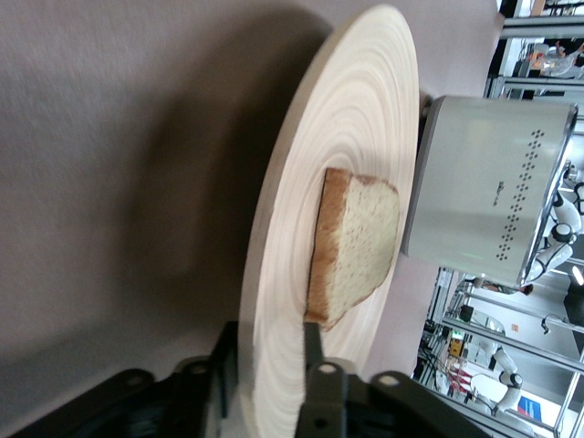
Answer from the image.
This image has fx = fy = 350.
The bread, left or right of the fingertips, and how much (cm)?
5.3 centimeters right
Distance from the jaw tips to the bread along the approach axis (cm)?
roughly 8.6 centimeters
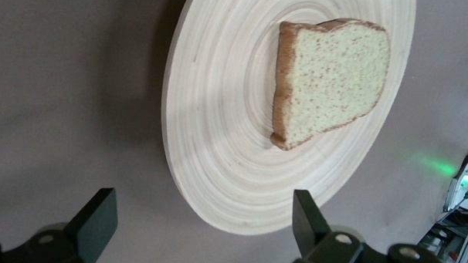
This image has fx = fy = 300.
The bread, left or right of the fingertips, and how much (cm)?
11.3 centimeters right
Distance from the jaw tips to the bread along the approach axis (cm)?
roughly 12.4 centimeters
